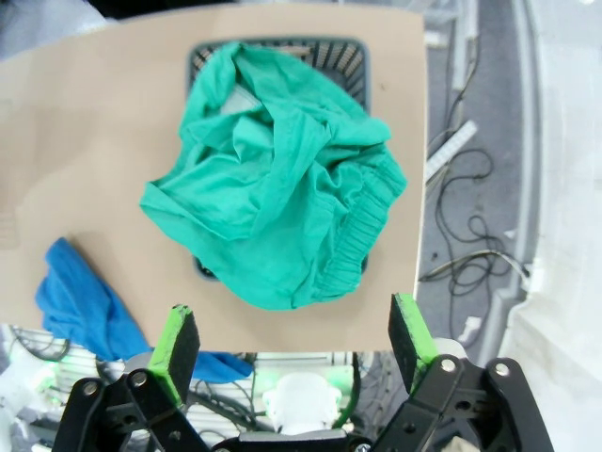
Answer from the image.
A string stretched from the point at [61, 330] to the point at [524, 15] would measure seven feet.
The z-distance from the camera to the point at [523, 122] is four feet.
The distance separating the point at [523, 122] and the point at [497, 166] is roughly one foot.
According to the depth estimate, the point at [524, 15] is four feet from the camera.
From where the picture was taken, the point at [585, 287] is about three feet away.
